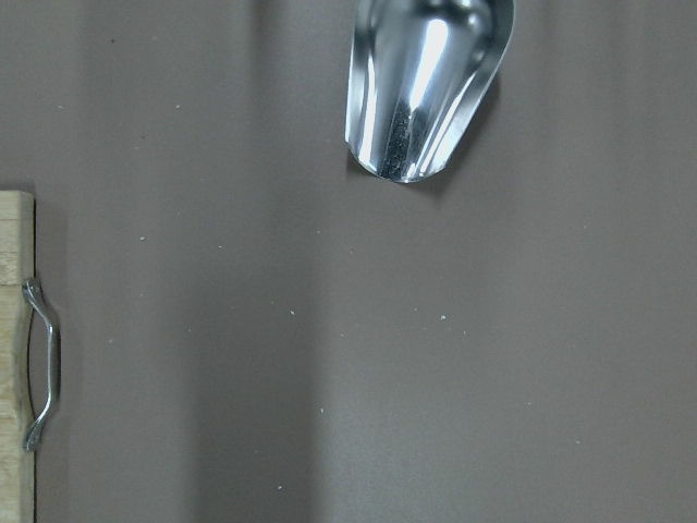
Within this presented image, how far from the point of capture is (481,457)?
33.9 centimetres

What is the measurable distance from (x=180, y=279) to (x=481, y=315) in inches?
8.26

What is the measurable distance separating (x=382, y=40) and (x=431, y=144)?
0.07 meters

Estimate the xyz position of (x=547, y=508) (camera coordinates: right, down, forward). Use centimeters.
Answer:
(13.2, 16.6, 33.6)

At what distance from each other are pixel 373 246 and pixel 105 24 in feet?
0.82

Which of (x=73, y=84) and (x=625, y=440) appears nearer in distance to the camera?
(x=625, y=440)

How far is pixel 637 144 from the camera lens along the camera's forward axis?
338mm

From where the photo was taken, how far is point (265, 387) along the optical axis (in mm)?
348

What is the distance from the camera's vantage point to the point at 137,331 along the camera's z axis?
353 mm

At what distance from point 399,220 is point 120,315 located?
0.21m

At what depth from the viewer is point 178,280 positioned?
0.35 meters

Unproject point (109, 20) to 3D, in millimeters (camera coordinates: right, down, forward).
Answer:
(-172, -172, 360)

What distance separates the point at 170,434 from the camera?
350 mm

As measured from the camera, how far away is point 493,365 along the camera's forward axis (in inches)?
13.39

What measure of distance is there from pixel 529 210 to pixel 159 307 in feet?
0.87

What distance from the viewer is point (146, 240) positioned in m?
0.35

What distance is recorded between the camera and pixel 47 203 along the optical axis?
35.9 cm

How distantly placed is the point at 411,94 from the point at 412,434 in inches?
8.86

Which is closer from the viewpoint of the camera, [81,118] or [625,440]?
[625,440]

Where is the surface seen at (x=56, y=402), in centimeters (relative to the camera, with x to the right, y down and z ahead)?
(-20.8, 10.1, 35.5)
